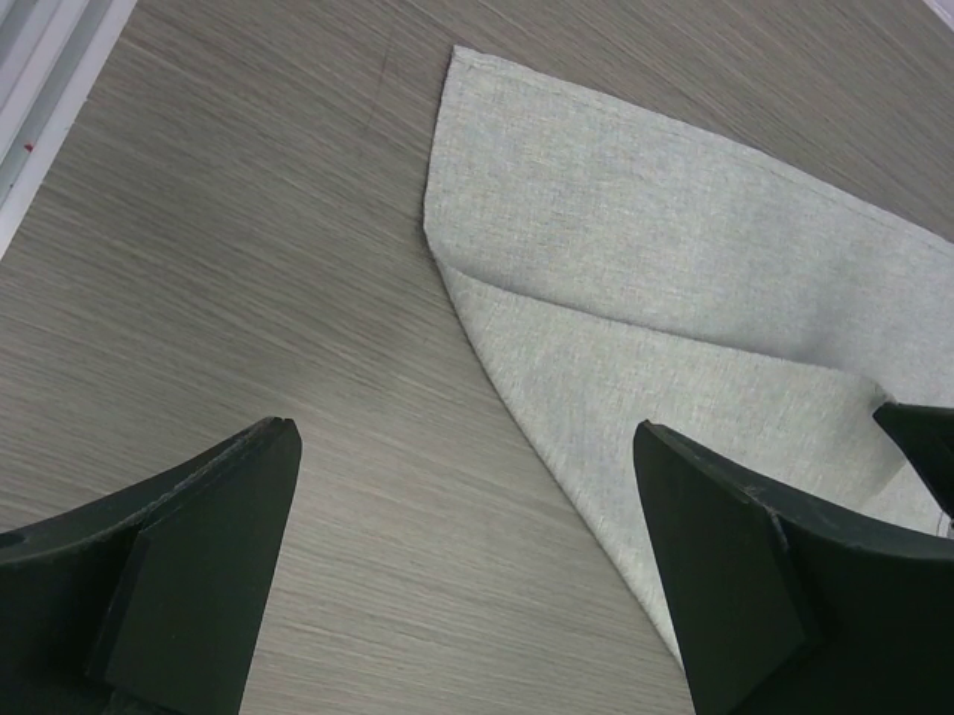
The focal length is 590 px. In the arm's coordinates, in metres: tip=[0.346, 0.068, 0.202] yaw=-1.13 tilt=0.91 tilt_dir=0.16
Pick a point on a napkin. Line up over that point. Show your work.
Napkin: pixel (641, 252)
Where the gripper would land: (357, 387)
Offset right in the picture ≈ 0.183 m
Offset up in the picture ≈ 0.084 m
Picture right, in the arm's axes = (cos(yaw), sin(yaw)) = (cos(-1.13), sin(-1.13)) = (0.427, -0.904)
Picture up, in the arm's axes = (-sin(yaw), cos(yaw)) = (0.904, 0.427)
Move = offset right · picture right + offset up · picture up = 0.183 · (0.427, -0.904) + 0.084 · (0.904, 0.427) = (0.154, -0.130) m
Target = tip + move = (0.346, 0.068) + (0.154, -0.130) = (0.500, -0.062) m
Distance to move = √(0.154² + (-0.130)²) = 0.202 m
Lined up to begin with (within 0.02 m)? 0.202 ≥ 0.02, so no
